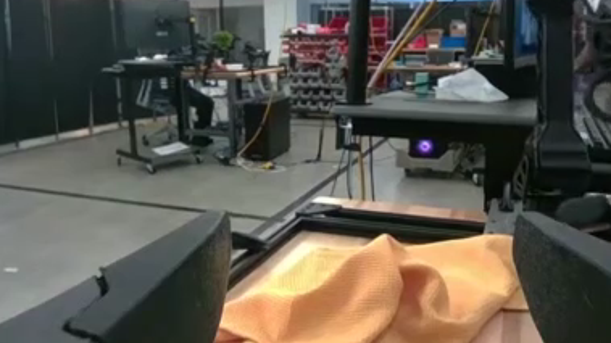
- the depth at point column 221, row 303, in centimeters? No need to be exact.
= 10
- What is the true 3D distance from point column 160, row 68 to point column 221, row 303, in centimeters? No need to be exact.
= 439
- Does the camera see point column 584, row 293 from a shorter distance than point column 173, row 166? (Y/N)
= Y
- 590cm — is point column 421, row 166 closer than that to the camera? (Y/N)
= Y
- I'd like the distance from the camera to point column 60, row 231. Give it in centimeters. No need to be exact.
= 305
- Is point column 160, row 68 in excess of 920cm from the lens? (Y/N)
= N
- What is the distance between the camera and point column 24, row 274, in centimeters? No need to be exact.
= 255
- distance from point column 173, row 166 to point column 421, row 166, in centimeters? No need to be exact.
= 193
